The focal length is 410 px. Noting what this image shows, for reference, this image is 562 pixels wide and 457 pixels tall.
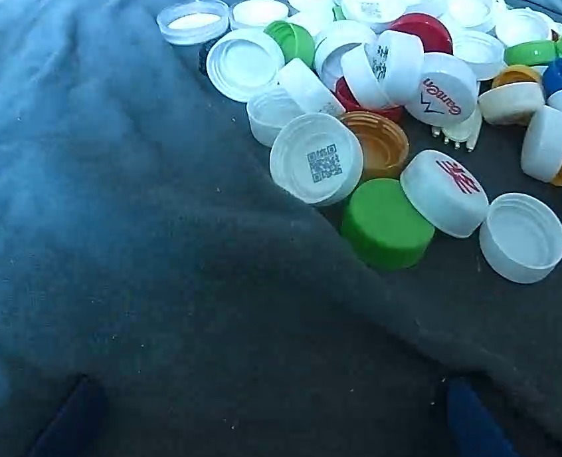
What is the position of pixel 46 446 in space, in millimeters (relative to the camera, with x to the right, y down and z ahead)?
(-48, 44, 65)

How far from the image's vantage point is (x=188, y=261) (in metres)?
0.120

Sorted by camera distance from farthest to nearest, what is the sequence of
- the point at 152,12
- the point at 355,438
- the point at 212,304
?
the point at 152,12, the point at 212,304, the point at 355,438

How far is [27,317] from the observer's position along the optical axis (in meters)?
0.106

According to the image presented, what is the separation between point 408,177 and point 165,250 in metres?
0.079

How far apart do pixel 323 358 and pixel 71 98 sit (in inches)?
6.39

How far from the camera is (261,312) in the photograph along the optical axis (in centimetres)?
11.1

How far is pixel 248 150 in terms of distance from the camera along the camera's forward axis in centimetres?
14.9

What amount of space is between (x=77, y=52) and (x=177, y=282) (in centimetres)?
17.5

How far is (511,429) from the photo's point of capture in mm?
72

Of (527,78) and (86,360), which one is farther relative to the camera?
(527,78)

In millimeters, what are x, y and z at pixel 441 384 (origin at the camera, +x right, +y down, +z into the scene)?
(44, 41, 99)

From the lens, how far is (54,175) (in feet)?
0.457

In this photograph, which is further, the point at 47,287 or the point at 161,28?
the point at 161,28

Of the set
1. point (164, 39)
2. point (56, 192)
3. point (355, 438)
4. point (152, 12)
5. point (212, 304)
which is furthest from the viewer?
point (152, 12)

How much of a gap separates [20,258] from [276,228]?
8.7 cm

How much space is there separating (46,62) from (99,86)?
2.57 inches

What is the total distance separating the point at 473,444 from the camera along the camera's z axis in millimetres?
75

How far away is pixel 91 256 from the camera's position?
0.120 metres

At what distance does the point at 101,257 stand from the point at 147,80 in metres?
0.100

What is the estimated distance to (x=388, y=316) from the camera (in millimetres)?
109

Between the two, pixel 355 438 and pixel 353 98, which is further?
pixel 353 98

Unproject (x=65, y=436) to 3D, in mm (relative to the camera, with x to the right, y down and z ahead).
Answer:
(-48, 46, 73)
